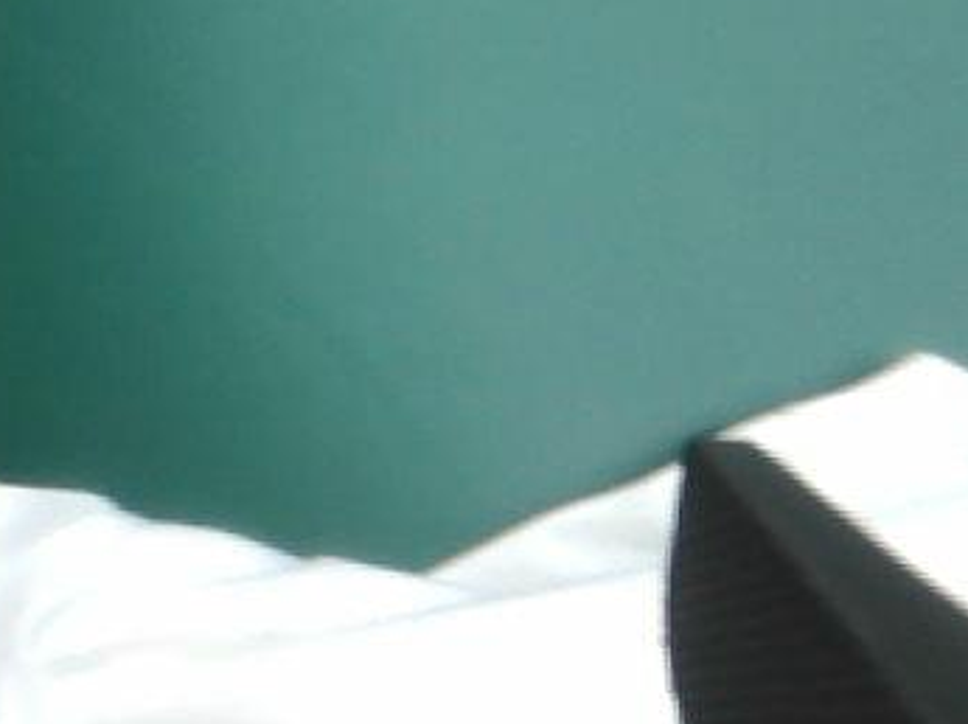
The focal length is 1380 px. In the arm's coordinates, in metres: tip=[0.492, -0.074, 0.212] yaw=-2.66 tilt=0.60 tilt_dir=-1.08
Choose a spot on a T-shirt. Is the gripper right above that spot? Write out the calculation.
T-shirt: pixel (324, 719)
Going straight down, the gripper lands at: (333, 518)
Gap right in the picture ≈ -0.003 m
Gap up in the picture ≈ -0.033 m
Picture right, in the arm's axes = (cos(yaw), sin(yaw)) = (cos(-2.66), sin(-2.66)) = (-0.886, -0.463)
Picture up, in the arm's axes = (-sin(yaw), cos(yaw)) = (0.463, -0.886)
Move = gap right * picture right + gap up * picture up = -0.003 * (-0.886, -0.463) + (-0.033) * (0.463, -0.886) = (-0.013, 0.031) m
Goal = tip + move = (0.492, -0.074) + (-0.013, 0.031) = (0.479, -0.043) m
Distance to move = sqrt((-0.013)^2 + 0.031^2) = 0.034 m
Lined up (within 0.02 m)? 0.034 >= 0.02, so no
